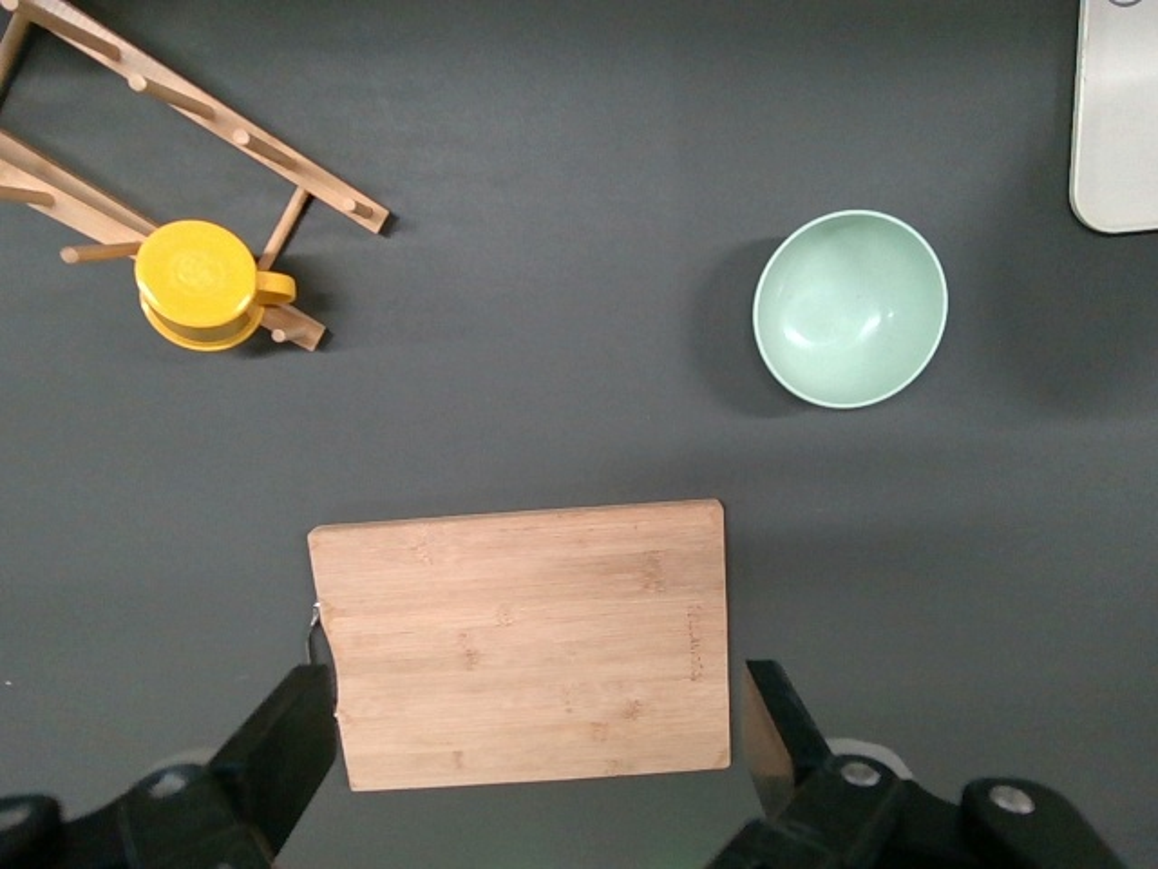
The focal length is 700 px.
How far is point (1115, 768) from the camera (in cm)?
62.0
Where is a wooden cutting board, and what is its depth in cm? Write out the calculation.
Position in the image: (549, 643)
Endpoints: (335, 659), (727, 633)
Apparent size = sqrt((727 - 335)^2 + (659 - 633)^2) = 393 px
Physical size ≈ 32.5 cm
Distance = focal length * physical size / apparent size = 700 * 32.5 / 393 = 57.9 cm
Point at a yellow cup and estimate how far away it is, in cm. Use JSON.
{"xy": [207, 294], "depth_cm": 43.2}
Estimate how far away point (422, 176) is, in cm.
51.6
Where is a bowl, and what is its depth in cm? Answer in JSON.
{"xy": [851, 308], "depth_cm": 52.7}
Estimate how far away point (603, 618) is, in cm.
57.3
